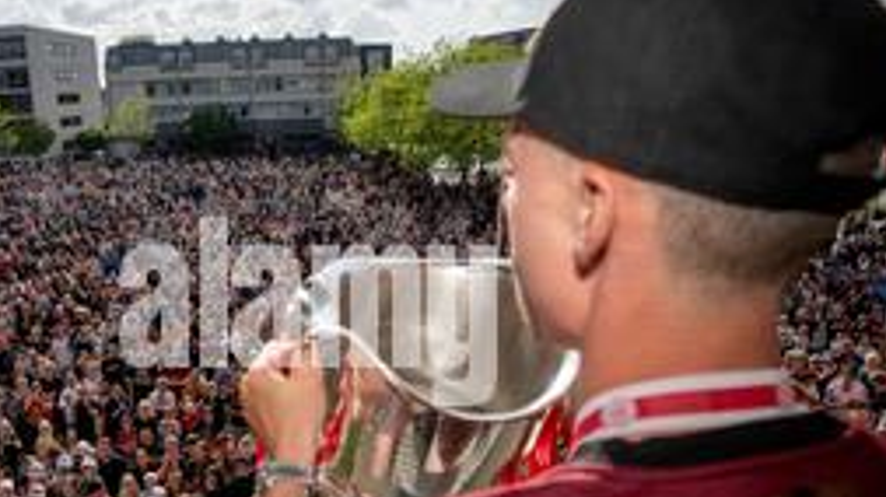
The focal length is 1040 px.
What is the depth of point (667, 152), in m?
0.609
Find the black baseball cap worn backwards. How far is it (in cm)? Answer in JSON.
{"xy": [712, 71], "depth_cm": 59.2}
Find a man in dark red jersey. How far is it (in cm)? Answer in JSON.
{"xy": [663, 484], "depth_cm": 58.7}
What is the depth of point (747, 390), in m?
0.622
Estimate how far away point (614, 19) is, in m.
0.621
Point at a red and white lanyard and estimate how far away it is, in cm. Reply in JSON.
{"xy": [688, 404], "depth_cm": 62.0}
